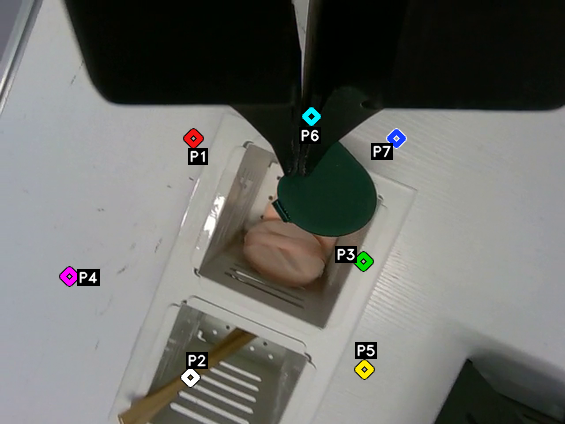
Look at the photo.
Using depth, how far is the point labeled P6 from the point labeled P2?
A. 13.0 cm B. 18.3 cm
B

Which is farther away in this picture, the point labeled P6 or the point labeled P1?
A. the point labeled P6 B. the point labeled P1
B

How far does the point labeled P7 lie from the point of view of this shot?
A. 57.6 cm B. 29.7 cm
B

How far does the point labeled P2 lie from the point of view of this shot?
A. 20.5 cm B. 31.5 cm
A

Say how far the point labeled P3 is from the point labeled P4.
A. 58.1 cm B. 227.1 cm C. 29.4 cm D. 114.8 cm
C

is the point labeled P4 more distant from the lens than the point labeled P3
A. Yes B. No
A

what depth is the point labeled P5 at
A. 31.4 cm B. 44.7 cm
A

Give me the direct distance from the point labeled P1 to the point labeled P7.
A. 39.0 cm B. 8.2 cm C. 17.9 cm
C

